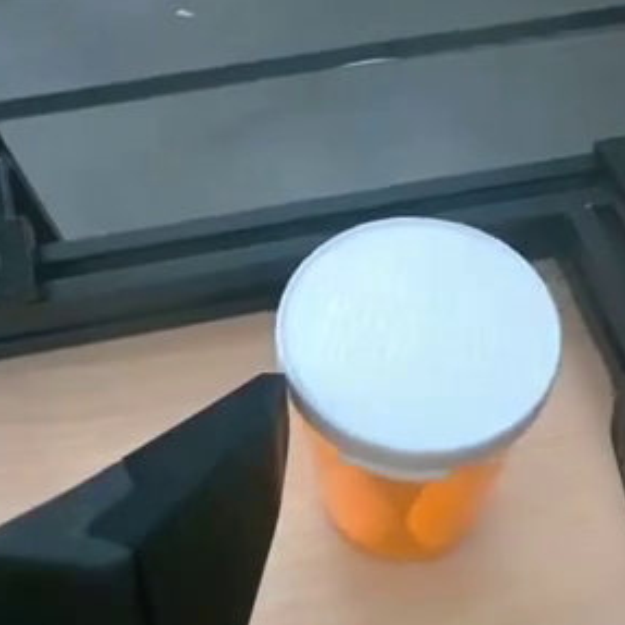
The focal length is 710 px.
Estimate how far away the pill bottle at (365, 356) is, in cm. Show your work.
Actual size ≈ 4.4 cm
Endpoints: (280, 306), (511, 442)
Size in the image = √((511 - 280)² + (442 - 306)²) = 268 px
Depth = focal length · actual size / size in the image = 710 · 4.4 / 268 = 11.7 cm
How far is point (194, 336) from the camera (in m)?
0.19
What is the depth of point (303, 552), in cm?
15.7
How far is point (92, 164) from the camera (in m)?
1.45
